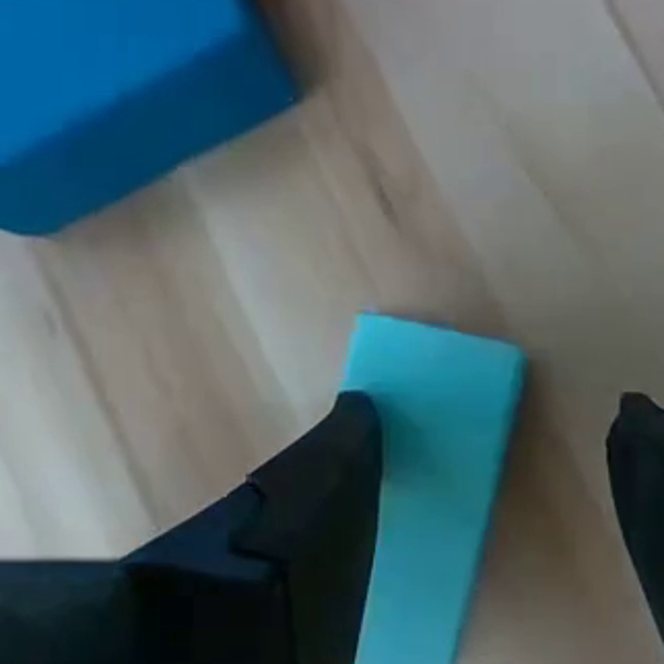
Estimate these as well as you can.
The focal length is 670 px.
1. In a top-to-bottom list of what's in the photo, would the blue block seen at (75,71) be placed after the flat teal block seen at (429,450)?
No.
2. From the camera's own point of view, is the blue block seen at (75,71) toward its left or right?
Left.
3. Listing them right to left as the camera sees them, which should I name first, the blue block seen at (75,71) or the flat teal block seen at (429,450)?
The flat teal block.
